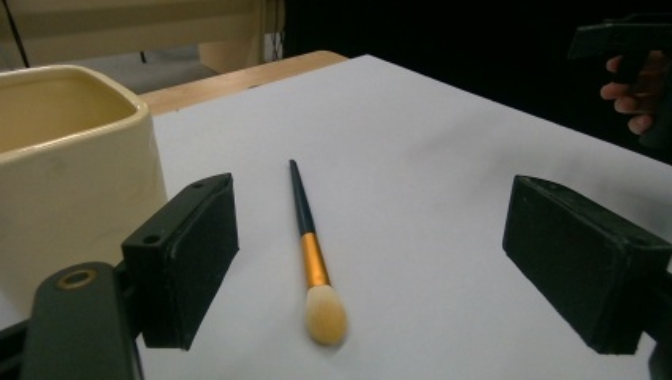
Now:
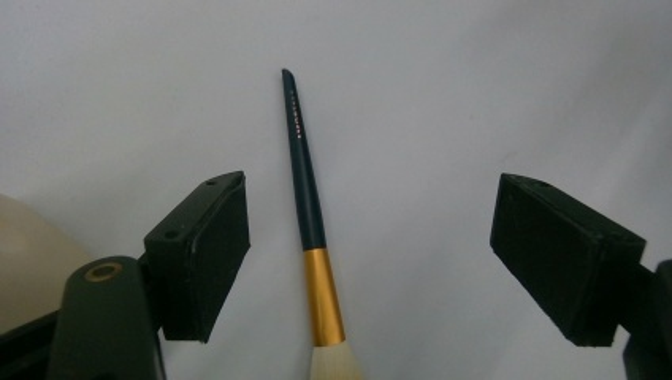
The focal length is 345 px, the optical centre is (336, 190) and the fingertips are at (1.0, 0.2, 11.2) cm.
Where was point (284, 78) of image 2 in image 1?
[290, 161]
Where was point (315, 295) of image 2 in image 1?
[307, 258]
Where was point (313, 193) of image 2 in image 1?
[304, 203]
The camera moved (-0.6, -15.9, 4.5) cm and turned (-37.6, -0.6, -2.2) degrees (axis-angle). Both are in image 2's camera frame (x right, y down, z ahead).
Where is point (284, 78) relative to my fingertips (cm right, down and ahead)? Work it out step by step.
Match in image 1: (290, 161)
Lens distortion: small
Corrected for the turn = (290, 161) rotated by (37.6, 0.6, 2.2) degrees = (285, -127)
Shift in y = -127 - 78 = -205 px
Pixels from centre = -127 - 190 = -317 px
Depth = (focal length * move down - pixels from centre * move ahead) / shift = (345 * (-15.9) - (-317) * 4.5) / (-205) = (-5485.5 - (-1426.5)) / (-205) = -4059 / (-205) = 19.8 cm
Right of the camera = (x - centre x) * depth / focal length = (284 - 336) * 19.8 / 345 = -3.0 cm
Down from the camera = (y - centre y) * depth / focal length = (78 - 190) * 19.8 / 345 = -6.4 cm
Offset = (right, down, depth) - fingertips = (-3.0, -6.4, 19.8) - (1.0, 0.2, 11.2) = (-4.0, -6.6, 8.6) cm
Is that point where the fingertips would close? no
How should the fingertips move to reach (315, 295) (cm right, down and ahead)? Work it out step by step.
Match in image 1: (307, 258)
Lens distortion: small
Corrected for the turn = (307, 258) rotated by (37.6, 0.6, 2.2) degrees = (310, 17)
Shift in y = 17 - 295 = -278 px
Pixels from centre = 17 - 190 = -173 px
Depth = (focal length * move down - pixels from centre * move ahead) / shift = (345 * (-15.9) - (-173) * 4.5) / (-278) = (-5485.5 - (-778.5)) / (-278) = -4707 / (-278) = 16.9 cm
Right of the camera = (x - centre x) * depth / focal length = (315 - 336) * 16.9 / 345 = -1.0 cm
Down from the camera = (y - centre y) * depth / focal length = (295 - 190) * 16.9 / 345 = 5.1 cm
Offset = (right, down, depth) - fingertips = (-1.0, 5.1, 16.9) - (1.0, 0.2, 11.2) = (-2.0, 4.9, 5.7) cm
Is that point where the fingertips would close? no
